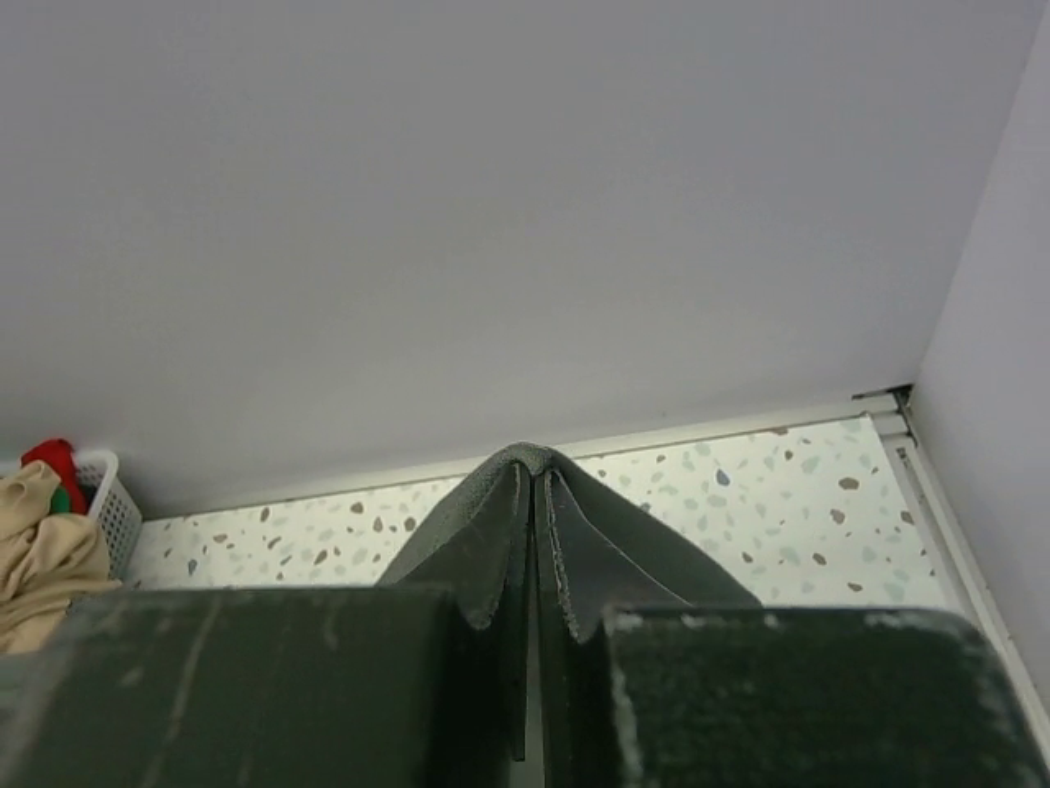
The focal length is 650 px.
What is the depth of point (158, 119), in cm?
46.3
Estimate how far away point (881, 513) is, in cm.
62.3
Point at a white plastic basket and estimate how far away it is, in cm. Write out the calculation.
Pixel: (110, 509)
Edges: (90, 452), (130, 557)
Apparent size = sqrt((130 - 90)^2 + (557 - 452)^2) = 112 px
Actual size ≈ 13.9 cm
Distance from the camera = focal length * actual size / apparent size = 650 * 13.9 / 112 = 80.7 cm
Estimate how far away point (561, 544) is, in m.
0.10
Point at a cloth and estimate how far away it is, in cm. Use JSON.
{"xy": [53, 554], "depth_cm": 63.9}
